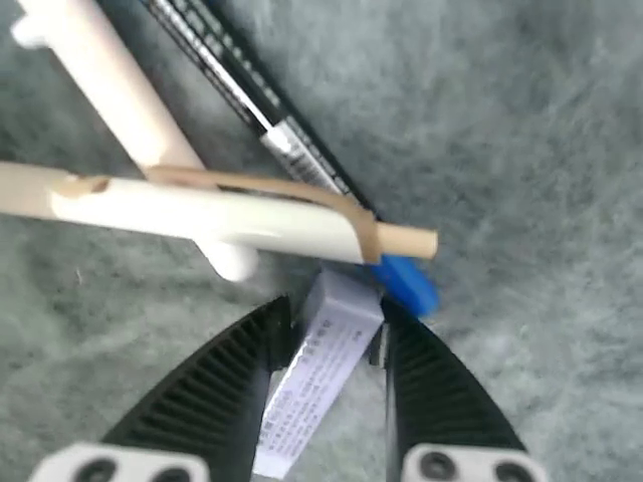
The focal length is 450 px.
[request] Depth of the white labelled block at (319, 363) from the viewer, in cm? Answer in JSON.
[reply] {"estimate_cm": 11.8}
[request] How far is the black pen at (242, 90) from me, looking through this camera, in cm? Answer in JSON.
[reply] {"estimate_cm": 9.7}
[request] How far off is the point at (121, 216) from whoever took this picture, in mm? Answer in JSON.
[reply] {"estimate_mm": 101}
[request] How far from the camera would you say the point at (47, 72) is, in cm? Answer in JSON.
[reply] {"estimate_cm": 9.9}
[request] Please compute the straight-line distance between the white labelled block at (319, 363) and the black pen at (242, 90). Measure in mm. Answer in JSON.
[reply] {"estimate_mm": 69}
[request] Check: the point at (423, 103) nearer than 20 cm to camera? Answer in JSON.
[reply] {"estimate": true}
